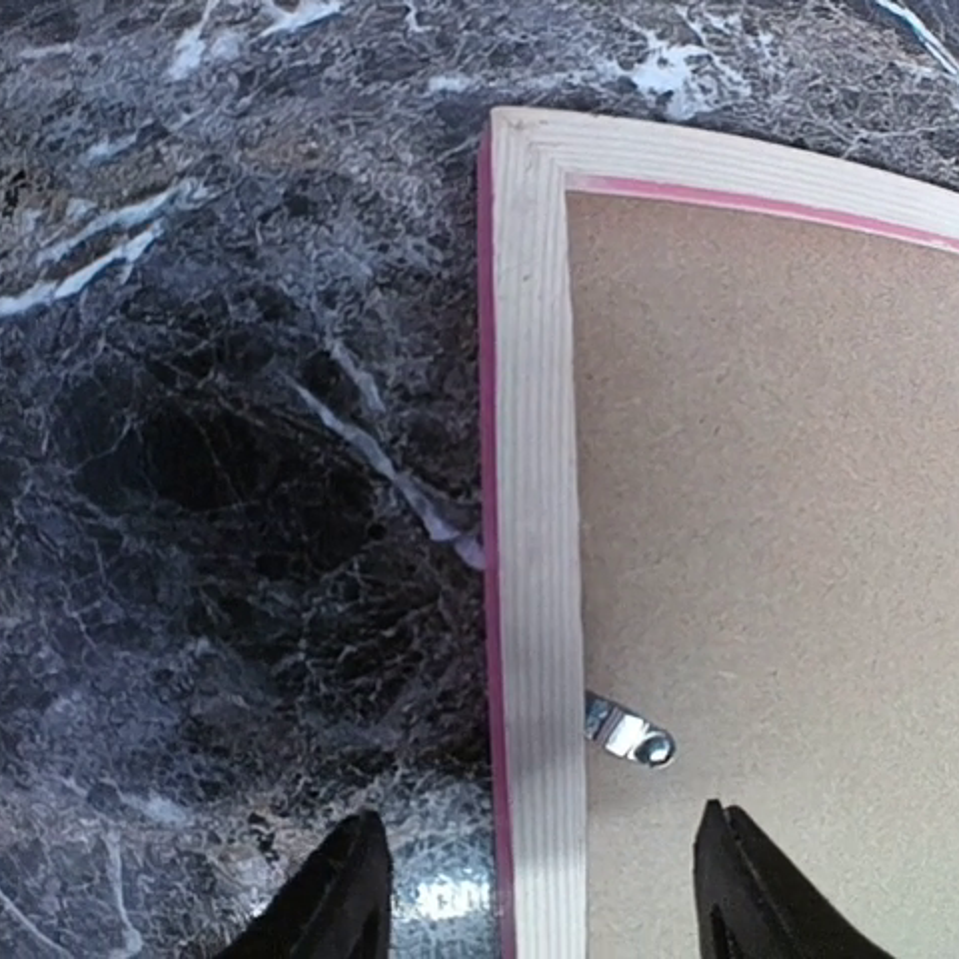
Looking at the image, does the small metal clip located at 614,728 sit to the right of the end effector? yes
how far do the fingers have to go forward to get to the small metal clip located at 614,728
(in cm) 3.1 cm
